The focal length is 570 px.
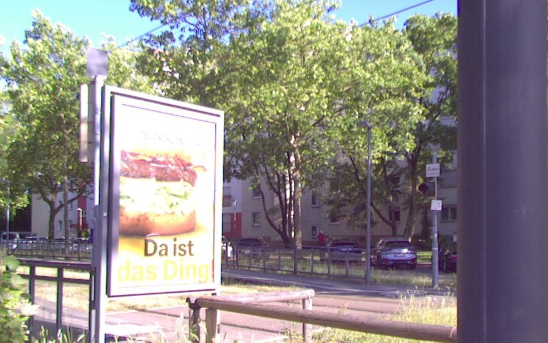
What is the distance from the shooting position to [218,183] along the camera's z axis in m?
6.26

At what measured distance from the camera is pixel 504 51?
1.98 m

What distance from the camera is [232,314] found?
10.1 meters

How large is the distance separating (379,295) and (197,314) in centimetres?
509

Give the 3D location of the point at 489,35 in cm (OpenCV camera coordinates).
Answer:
(75, -45, 199)

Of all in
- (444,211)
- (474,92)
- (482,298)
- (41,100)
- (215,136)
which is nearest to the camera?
(474,92)

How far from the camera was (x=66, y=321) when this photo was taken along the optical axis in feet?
29.4

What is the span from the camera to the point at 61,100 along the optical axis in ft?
96.8

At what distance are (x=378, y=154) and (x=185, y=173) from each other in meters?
26.7

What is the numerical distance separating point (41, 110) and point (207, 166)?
1010 inches

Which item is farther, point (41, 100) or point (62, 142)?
point (62, 142)

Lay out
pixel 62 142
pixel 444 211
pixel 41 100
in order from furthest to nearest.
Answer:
pixel 444 211
pixel 62 142
pixel 41 100

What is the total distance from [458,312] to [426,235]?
1411 inches

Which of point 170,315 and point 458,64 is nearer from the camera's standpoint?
point 458,64

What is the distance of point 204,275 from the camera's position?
6073 mm

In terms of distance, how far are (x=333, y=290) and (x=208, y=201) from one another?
9.37 meters

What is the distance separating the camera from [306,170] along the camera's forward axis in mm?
36552

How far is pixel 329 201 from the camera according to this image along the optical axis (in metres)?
45.9

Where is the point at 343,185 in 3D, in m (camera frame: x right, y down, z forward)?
(5.01, 0.99, 41.11)

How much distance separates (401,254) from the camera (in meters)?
25.4

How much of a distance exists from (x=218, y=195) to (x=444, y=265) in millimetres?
20159

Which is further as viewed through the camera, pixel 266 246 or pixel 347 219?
pixel 347 219

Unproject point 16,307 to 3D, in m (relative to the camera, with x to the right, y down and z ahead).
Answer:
(-2.45, 1.26, 5.41)
